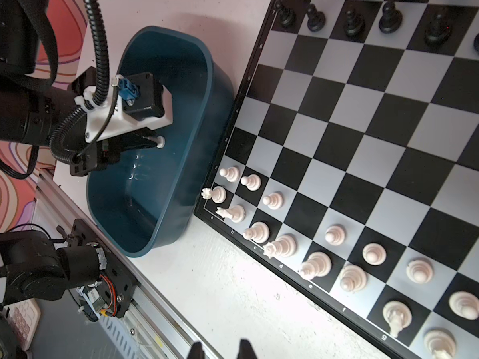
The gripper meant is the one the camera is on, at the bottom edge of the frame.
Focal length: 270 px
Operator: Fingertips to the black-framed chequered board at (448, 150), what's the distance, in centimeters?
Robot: 21.2cm
